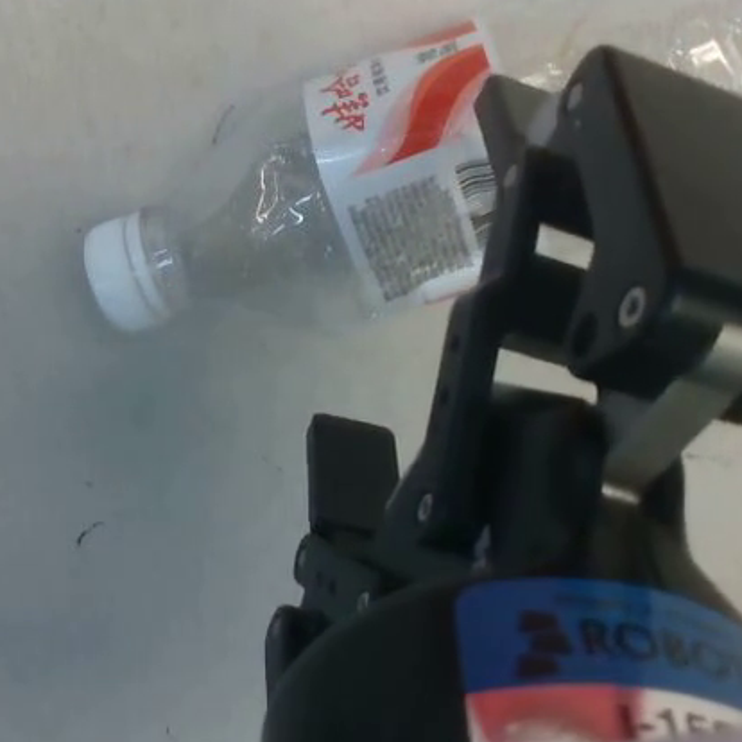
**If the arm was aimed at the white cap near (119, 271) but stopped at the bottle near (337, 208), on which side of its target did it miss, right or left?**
Right

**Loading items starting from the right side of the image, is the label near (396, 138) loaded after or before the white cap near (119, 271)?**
Before

